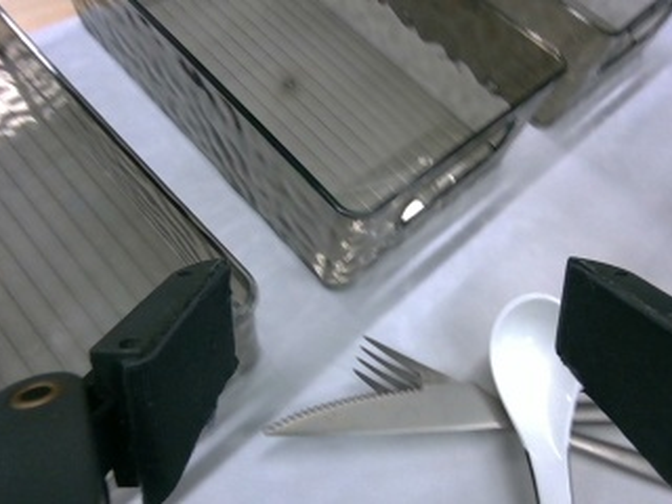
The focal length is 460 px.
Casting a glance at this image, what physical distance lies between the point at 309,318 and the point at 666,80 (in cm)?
34.1

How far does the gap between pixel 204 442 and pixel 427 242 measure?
0.151 meters

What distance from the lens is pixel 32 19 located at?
11.92 inches

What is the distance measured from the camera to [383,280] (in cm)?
24.4

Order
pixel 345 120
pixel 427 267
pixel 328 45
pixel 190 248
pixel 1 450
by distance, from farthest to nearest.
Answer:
pixel 328 45 → pixel 345 120 → pixel 427 267 → pixel 190 248 → pixel 1 450

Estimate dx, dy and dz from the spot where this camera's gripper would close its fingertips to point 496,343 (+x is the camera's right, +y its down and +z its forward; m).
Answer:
(0.056, 0.033, 0.087)

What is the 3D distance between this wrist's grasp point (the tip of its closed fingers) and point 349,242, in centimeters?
7.7

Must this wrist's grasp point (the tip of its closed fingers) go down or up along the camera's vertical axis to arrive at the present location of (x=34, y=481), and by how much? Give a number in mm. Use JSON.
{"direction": "down", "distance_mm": 17}

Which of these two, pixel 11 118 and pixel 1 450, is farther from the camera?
pixel 11 118

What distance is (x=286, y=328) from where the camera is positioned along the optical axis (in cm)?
22.7

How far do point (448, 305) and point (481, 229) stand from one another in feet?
0.180

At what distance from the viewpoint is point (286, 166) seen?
18.4 centimetres

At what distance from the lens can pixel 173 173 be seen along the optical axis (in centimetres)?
26.1

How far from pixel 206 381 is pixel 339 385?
0.139 metres

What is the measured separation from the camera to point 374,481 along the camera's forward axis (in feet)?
0.654

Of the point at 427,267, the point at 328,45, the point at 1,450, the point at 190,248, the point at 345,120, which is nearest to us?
the point at 1,450

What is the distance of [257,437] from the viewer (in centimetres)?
20.3

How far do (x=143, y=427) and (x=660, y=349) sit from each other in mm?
80

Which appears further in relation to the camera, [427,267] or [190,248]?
[427,267]

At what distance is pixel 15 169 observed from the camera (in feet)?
0.820

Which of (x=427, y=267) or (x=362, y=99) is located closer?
(x=427, y=267)

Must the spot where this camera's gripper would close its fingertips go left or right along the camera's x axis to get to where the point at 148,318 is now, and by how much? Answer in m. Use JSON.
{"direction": "left", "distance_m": 0.046}

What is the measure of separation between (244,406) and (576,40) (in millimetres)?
265

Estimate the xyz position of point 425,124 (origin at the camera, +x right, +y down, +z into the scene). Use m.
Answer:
(0.058, -0.083, 0.295)

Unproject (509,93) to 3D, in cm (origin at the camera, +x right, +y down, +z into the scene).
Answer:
(10.1, -9.3, 26.1)

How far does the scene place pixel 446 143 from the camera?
0.289 m

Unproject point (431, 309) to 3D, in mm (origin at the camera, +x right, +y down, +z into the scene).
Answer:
(51, 31, 239)
